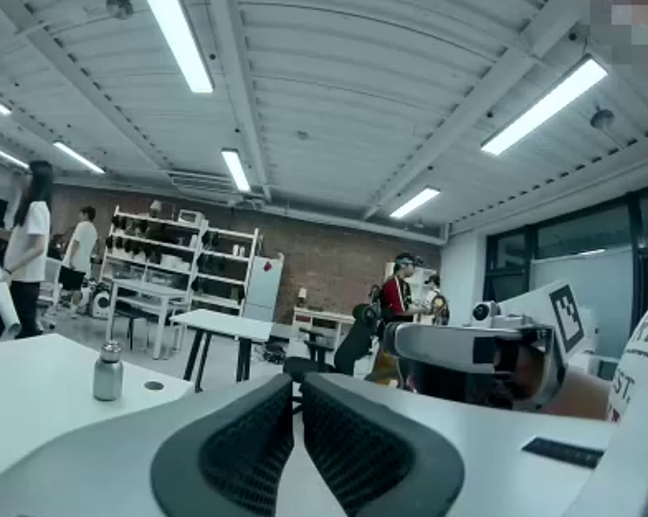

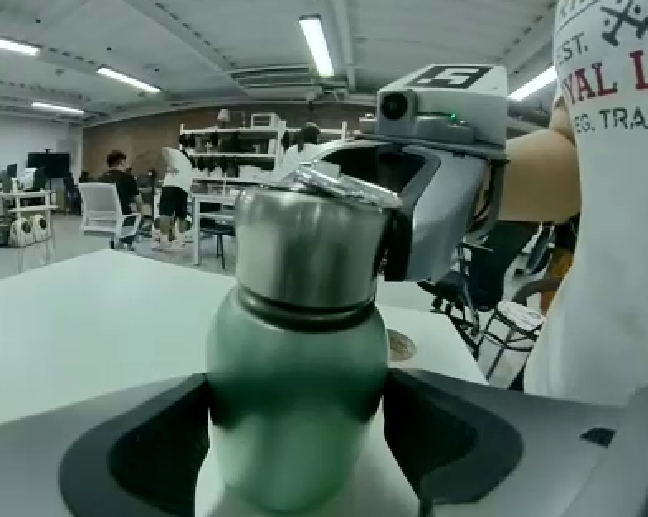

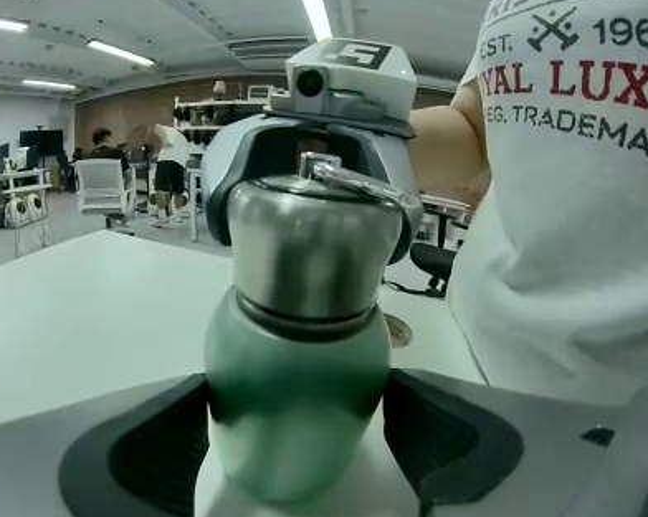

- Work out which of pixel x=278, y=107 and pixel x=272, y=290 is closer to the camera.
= pixel x=272, y=290
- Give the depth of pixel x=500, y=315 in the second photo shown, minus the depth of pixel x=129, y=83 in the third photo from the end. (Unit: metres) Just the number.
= -0.63
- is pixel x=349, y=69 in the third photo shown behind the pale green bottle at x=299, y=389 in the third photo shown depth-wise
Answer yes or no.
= Yes
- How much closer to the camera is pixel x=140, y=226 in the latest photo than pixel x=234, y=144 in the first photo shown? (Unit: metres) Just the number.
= 0.50
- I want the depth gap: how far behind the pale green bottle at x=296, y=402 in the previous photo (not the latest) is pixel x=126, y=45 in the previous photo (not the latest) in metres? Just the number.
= 2.05
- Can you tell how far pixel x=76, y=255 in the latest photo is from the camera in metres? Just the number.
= 0.27
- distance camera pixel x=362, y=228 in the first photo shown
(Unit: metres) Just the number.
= 4.98
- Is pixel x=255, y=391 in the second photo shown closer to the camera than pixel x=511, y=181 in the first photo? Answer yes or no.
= Yes
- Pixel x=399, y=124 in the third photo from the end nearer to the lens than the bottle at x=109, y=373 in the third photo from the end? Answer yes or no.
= No
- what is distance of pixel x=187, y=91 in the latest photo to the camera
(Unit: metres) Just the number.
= 3.75
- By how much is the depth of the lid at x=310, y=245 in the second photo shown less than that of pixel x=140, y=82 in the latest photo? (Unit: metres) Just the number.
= 3.62
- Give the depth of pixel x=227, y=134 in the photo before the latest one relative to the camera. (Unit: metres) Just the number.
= 3.74
